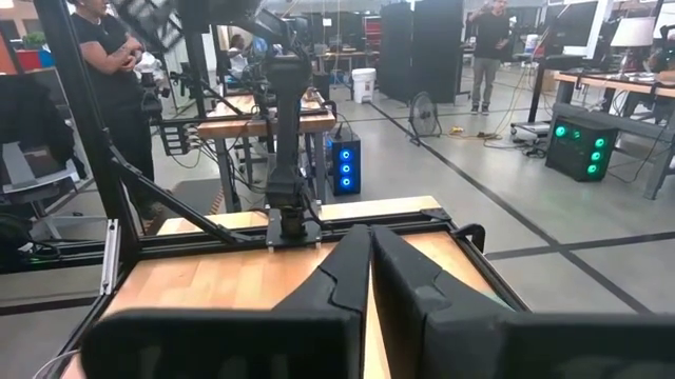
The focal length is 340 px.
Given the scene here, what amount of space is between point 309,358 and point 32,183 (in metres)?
2.704

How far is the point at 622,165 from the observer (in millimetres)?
3347

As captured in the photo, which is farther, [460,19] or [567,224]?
[460,19]

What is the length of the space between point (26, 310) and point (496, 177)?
3.607 meters

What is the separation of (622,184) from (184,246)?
12.252ft

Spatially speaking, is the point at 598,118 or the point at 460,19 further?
the point at 460,19

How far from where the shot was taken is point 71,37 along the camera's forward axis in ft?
1.868

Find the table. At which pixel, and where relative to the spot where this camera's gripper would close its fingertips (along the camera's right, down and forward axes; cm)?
[211,272], offset (-27.2, 15.9, 60.0)

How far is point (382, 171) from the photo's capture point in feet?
11.483

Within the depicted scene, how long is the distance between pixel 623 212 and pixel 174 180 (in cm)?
386.2

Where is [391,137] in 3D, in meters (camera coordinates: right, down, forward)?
(0.752, -0.681, 4.570)

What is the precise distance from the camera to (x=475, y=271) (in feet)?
2.231

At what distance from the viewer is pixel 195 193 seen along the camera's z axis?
9.708ft

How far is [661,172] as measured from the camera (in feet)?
9.027

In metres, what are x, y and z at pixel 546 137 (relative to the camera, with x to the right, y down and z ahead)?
(2.523, -0.603, 4.014)

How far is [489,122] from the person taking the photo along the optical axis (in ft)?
15.653

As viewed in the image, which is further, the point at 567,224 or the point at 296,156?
the point at 567,224

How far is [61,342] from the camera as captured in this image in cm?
55.6
